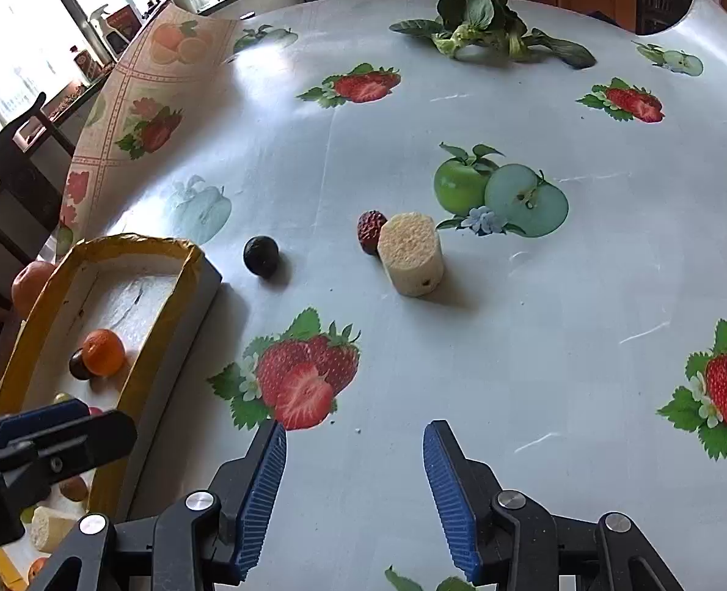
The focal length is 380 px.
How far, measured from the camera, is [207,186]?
313mm

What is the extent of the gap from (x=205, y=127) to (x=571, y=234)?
14.12 inches

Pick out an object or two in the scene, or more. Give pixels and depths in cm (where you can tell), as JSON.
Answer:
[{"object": "chair", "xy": [6, 168]}, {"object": "dark plum", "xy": [261, 256], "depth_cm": 24.1}, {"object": "yellow-rimmed white tray", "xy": [186, 284], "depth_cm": 22.2}, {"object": "red date", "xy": [370, 231], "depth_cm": 22.6}, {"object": "pale cut chunk", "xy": [411, 253], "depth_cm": 19.7}]

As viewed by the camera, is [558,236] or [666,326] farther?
[558,236]

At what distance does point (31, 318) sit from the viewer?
0.248 meters

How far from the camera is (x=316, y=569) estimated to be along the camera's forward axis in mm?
139

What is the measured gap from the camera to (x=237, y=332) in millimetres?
232

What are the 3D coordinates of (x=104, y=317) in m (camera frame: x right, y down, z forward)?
(-0.230, 0.014, 0.279)

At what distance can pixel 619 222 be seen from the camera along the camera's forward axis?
0.657 ft

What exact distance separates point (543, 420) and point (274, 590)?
0.152 m

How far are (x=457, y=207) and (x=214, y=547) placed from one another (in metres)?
0.226

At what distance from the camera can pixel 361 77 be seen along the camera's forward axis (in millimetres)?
319

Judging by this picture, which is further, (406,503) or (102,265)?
(102,265)

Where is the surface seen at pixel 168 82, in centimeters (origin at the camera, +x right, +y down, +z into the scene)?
(-24.6, -28.3, 38.5)

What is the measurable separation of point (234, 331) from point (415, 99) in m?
0.238

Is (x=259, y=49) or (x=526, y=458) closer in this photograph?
(x=526, y=458)

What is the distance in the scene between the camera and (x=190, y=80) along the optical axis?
391 mm

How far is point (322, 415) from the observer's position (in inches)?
7.36
